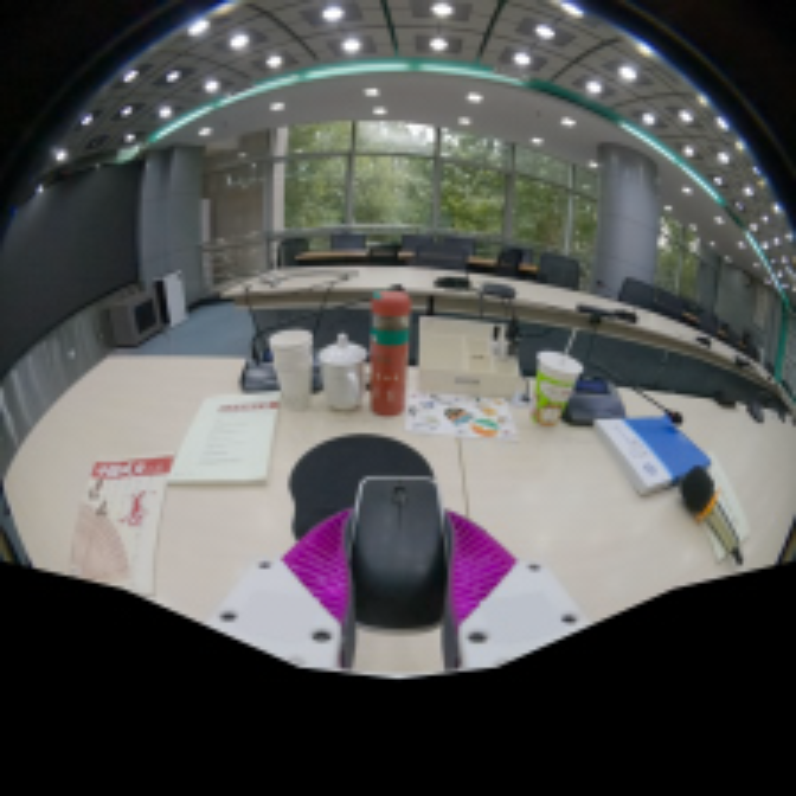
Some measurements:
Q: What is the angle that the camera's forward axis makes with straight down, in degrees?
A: 59 degrees
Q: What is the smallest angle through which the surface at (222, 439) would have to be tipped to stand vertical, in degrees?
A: 89 degrees
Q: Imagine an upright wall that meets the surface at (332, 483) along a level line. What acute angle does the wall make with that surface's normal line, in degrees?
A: 2 degrees
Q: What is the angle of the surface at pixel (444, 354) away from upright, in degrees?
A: 58 degrees
